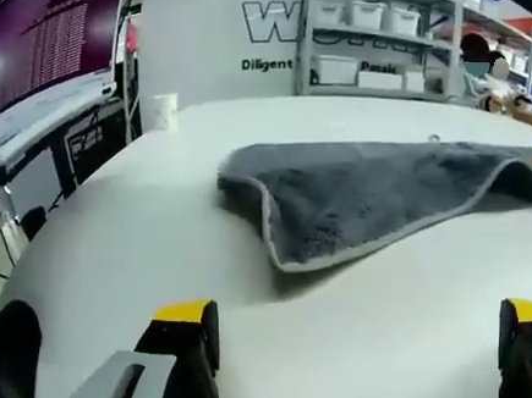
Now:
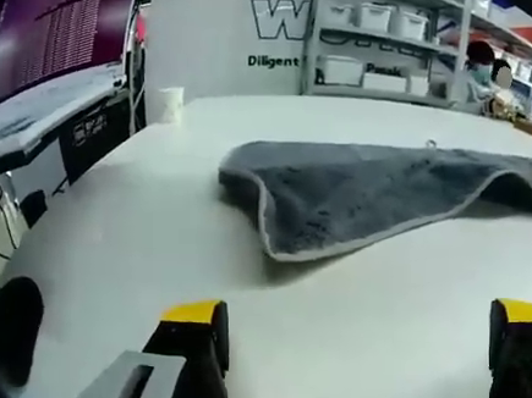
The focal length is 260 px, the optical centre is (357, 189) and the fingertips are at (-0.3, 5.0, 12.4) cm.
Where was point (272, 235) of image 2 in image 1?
[278, 243]
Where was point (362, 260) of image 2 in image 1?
[374, 264]
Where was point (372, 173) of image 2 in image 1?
[378, 171]
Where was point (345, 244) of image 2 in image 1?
[357, 248]
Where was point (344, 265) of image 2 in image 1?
[356, 271]
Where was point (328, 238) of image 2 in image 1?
[339, 243]
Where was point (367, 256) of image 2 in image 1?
[379, 260]
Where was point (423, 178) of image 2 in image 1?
[432, 173]
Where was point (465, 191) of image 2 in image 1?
[476, 182]
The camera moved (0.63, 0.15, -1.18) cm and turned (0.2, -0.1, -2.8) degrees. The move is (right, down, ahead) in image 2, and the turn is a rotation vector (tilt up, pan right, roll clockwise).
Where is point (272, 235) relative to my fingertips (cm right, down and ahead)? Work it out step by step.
Match in image 1: (278, 243)
Lens distortion: small
Without the rotation = (278, 243) rotated by (-0.2, 0.1, 2.8) degrees = (276, 240)
Shift in y = 240 - 235 = 5 px, too small to triangulate
Estimated depth ≈ 19.4 cm
Right of the camera ≈ -6.7 cm
Down from the camera ≈ 3.6 cm
Offset = (right, down, depth) - fingertips = (-6.7, 3.6, 19.4) - (-0.3, 5.0, 12.4) = (-6.4, -1.4, 7.0) cm
Would closing now pinch that exact spot? no
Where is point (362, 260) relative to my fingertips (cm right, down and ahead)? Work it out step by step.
Match in image 1: (374, 264)
Lens distortion: small
Without the rotation = (374, 264) rotated by (-0.2, 0.1, 2.8) degrees = (371, 266)
Shift in x = 371 - 362 = 9 px, too small to triangulate
Estimated depth ≈ 20.0 cm
Right of the camera = (x - centre x) · depth / focal length = (362 - 357) · 20.0 / 260 = 0.4 cm
Down from the camera = (y - centre y) · depth / focal length = (260 - 189) · 20.0 / 260 = 5.5 cm
Offset = (right, down, depth) - fingertips = (0.4, 5.5, 20.0) - (-0.3, 5.0, 12.4) = (0.7, 0.5, 7.6) cm
Would closing now pinch that exact spot? no
